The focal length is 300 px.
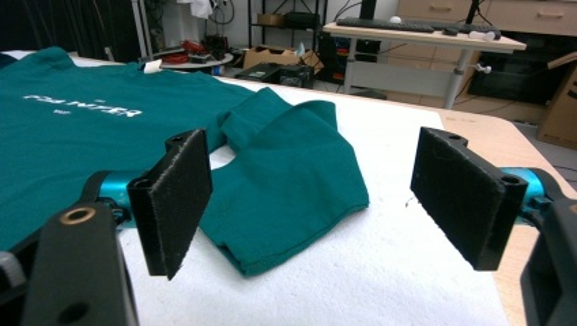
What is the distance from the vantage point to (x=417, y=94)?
5.677ft

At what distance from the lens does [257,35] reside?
2901 mm

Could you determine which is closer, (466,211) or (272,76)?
(466,211)

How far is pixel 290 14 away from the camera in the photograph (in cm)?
257.2

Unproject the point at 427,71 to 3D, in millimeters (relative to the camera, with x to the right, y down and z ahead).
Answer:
(762, -499, 1606)

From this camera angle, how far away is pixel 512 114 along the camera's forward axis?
2.020 metres

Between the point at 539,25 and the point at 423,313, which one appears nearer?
the point at 423,313

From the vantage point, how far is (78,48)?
5.186ft

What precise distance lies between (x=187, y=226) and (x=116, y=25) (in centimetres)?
212.5

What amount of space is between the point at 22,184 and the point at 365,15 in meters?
1.802

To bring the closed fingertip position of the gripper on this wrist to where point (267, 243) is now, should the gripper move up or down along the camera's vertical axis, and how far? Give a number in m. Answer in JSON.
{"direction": "down", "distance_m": 0.041}

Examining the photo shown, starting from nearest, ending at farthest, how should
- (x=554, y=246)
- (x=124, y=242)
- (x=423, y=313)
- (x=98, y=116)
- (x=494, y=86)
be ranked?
1. (x=554, y=246)
2. (x=423, y=313)
3. (x=124, y=242)
4. (x=98, y=116)
5. (x=494, y=86)

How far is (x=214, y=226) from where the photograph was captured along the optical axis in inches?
7.19

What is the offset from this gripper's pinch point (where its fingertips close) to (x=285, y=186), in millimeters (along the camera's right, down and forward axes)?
(-11, 11, 102)

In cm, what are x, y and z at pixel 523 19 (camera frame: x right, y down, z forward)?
(142.9, -87.0, 178.6)

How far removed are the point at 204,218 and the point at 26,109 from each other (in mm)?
275

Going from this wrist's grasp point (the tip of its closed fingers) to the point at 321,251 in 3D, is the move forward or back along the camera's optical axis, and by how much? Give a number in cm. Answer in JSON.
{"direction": "forward", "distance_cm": 6.1}

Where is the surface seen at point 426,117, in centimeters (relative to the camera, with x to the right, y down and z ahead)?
(17.5, -5.7, 37.2)

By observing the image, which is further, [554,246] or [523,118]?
[523,118]

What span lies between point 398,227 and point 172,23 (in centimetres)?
268.4

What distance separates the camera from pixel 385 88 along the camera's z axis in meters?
1.747

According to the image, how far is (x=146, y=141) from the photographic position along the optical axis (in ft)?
0.882

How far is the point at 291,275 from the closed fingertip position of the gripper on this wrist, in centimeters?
7.1

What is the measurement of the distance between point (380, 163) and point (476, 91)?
2.213 meters

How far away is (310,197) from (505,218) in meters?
0.136

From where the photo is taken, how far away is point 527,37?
1.830 metres

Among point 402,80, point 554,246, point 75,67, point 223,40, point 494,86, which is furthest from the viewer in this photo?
point 223,40
